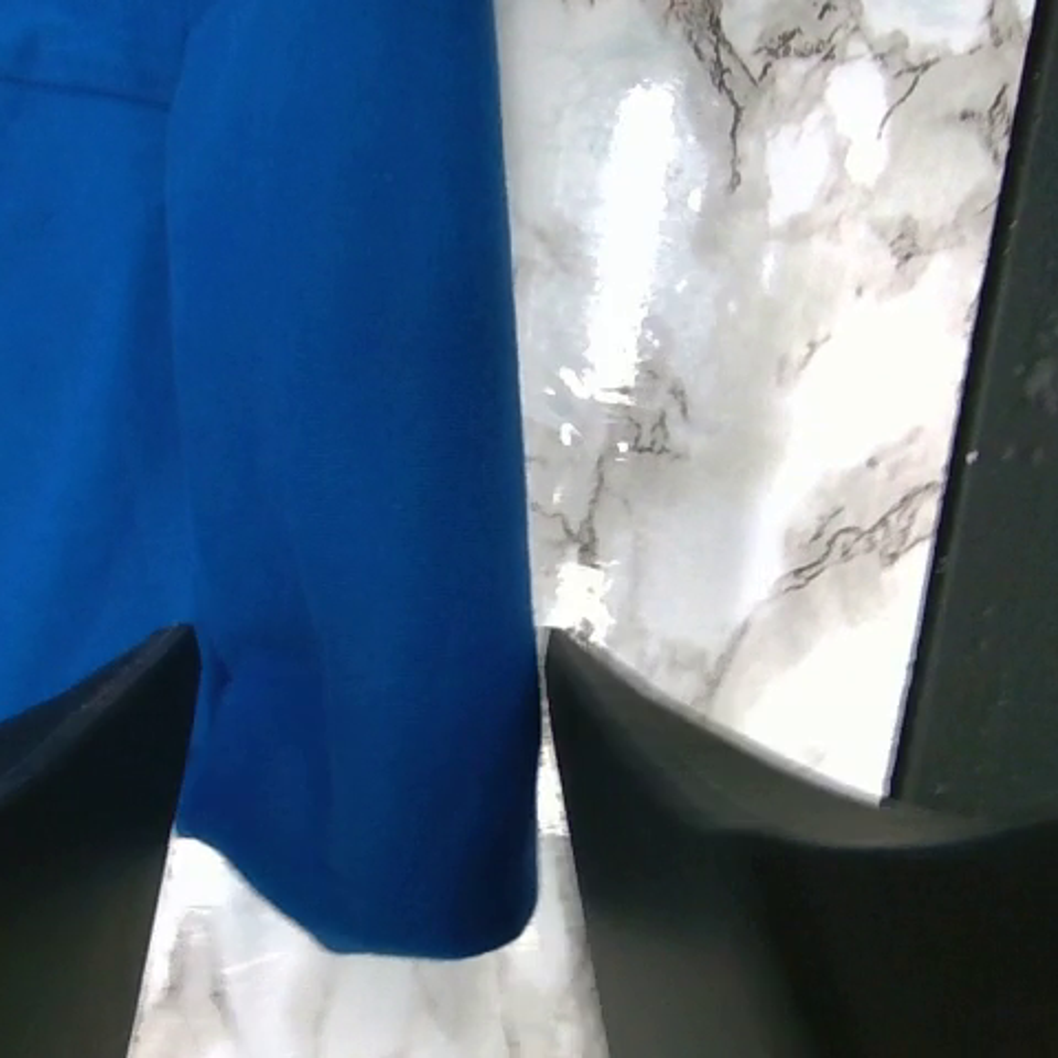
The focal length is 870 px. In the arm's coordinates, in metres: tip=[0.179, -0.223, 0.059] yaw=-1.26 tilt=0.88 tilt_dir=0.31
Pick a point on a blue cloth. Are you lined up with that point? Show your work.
Blue cloth: pixel (104, 318)
Spot straight below the gripper: (374, 624)
Offset right in the image ~ -0.057 m
Offset up in the image ~ 0.065 m
Image right, in the arm's axes = (cos(yaw), sin(yaw)) = (cos(-1.26), sin(-1.26)) = (0.306, -0.952)
Image up, in the arm's axes = (-sin(yaw), cos(yaw)) = (0.952, 0.306)
Move = offset right * image right + offset up * image up = -0.057 * (0.306, -0.952) + 0.065 * (0.952, 0.306) = (0.044, 0.074) m
New position = tip + move = (0.179, -0.223) + (0.044, 0.074) = (0.223, -0.149) m
Distance to move = sqrt(0.044**2 + 0.074**2) = 0.086 m
Lined up (within 0.02 m)? 0.086 >= 0.02, so no
